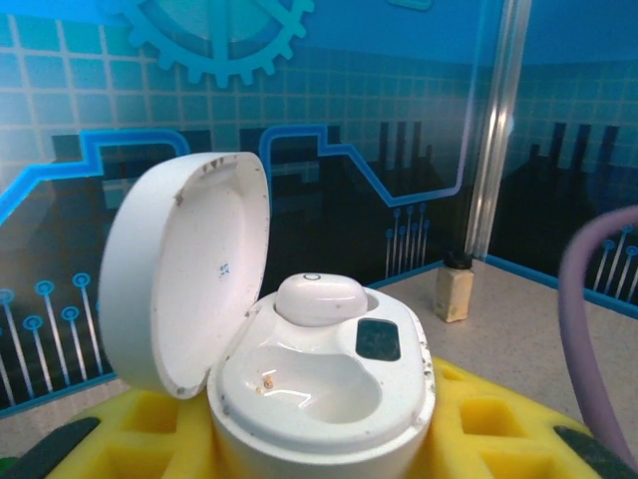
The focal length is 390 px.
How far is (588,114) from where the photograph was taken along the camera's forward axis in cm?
70.3

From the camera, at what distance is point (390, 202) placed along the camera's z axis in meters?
0.74

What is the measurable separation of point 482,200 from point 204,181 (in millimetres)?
902

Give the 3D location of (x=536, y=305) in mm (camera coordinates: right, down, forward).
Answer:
(382, 117, 675)

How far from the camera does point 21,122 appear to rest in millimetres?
388

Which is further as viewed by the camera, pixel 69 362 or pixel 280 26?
pixel 280 26

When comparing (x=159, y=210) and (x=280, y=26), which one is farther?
(x=280, y=26)

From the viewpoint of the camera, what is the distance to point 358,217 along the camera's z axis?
703 millimetres

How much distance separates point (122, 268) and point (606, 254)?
0.88 meters

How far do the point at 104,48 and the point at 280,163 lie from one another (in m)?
0.26

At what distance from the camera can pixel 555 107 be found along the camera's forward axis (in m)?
0.74

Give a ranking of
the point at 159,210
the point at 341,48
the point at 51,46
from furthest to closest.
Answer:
the point at 341,48
the point at 51,46
the point at 159,210

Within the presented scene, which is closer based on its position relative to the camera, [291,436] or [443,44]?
[291,436]

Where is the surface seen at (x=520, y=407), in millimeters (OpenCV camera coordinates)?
(34, 28, 64)

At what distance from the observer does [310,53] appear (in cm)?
55.6

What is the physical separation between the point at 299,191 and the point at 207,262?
1.752ft

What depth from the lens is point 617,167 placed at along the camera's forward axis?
68.3 cm

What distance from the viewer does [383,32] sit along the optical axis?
61.9cm

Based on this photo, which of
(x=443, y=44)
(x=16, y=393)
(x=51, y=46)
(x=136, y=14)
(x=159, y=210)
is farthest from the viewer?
(x=443, y=44)

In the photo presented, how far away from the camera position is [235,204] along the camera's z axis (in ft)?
0.30

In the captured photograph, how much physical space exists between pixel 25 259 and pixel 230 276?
44.5 centimetres

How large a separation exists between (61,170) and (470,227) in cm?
80.4

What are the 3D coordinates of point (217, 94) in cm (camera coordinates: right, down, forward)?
(-13.0, -18.5, 49.5)
